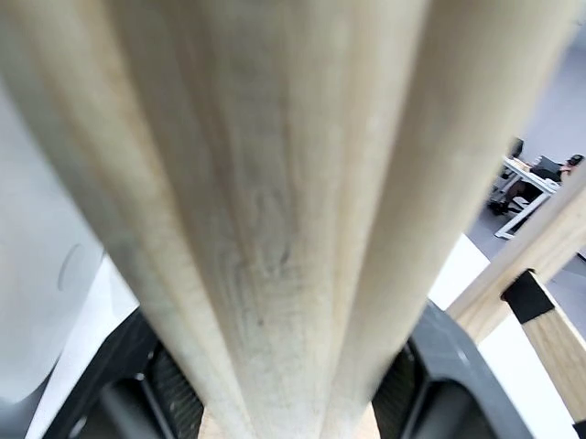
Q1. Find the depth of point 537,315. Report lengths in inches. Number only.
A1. 7

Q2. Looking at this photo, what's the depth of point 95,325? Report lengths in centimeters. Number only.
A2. 20

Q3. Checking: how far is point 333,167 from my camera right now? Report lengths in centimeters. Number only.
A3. 4

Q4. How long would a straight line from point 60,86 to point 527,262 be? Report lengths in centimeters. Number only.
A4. 25

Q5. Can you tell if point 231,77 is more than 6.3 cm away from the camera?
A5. no

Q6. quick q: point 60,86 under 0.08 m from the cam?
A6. yes

